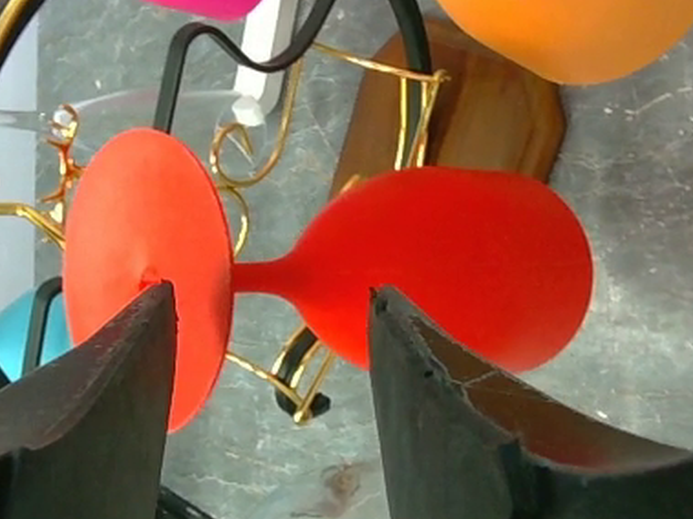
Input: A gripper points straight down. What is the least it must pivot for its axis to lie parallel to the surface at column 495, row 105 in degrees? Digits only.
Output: 85
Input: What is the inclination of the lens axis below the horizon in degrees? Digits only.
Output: 48
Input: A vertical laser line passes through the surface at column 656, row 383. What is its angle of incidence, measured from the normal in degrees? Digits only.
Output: 0
